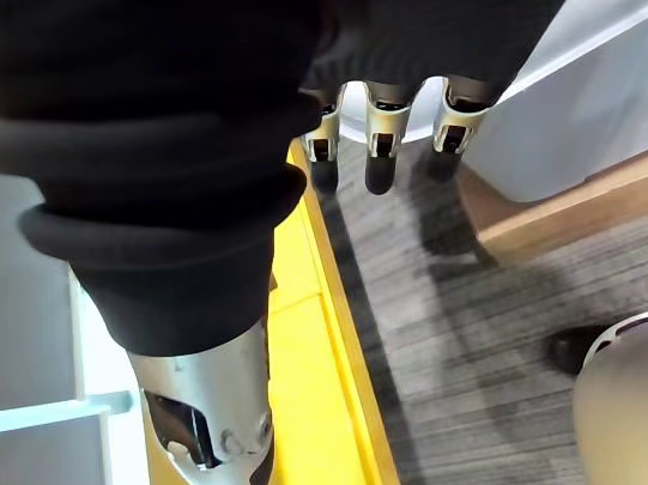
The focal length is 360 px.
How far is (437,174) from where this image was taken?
175 mm

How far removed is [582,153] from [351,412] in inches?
14.29

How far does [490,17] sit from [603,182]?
0.41m

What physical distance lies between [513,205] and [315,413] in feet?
1.15

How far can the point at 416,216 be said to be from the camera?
0.68m

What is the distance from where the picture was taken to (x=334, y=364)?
46.9 cm

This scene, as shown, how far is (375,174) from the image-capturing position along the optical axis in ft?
0.60

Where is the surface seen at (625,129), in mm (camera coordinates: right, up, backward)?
(231, 86, -286)

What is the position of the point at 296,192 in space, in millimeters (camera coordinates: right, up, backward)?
(-5, 9, -68)

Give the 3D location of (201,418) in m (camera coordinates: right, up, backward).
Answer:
(-0.026, -0.037, -0.074)

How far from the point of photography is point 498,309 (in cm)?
57.2

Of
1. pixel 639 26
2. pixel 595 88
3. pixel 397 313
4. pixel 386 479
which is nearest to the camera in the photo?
pixel 639 26

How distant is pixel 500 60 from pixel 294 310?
46.4cm

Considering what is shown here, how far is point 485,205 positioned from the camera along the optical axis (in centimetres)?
42.9

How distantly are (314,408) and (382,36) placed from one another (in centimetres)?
47.7

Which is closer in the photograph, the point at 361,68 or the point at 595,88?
the point at 361,68

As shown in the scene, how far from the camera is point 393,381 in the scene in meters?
0.64

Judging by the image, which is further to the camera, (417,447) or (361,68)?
(417,447)

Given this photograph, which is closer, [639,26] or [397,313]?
[639,26]

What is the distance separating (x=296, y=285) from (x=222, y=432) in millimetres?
446

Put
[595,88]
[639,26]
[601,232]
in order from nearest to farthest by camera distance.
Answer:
[639,26], [595,88], [601,232]

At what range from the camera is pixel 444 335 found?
60.8 centimetres

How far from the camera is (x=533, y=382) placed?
0.53 meters
